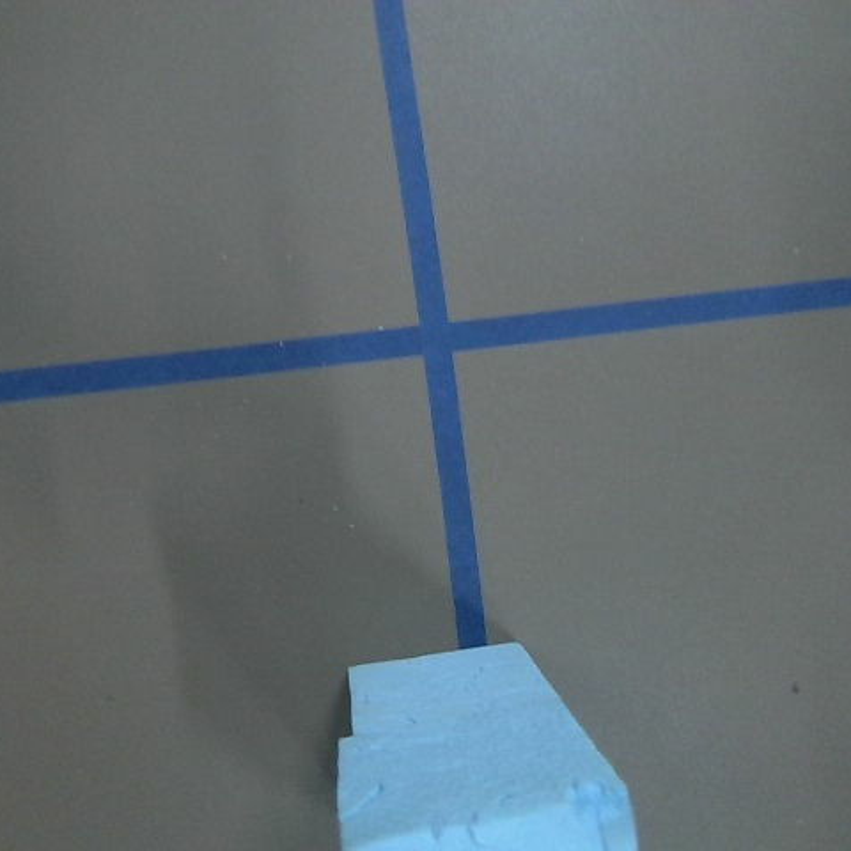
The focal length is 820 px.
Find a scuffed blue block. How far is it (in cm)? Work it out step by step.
Pixel: (467, 754)
Opposite edges: (341, 747), (593, 747)
Size in the image = 593 - 341 = 252 px
True size ≈ 6.2 cm
Distance = focal length * true size / size in the image = 820 * 6.2 / 252 = 20.2 cm
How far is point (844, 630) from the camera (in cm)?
30.0
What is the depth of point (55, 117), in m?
0.278
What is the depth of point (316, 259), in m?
0.284
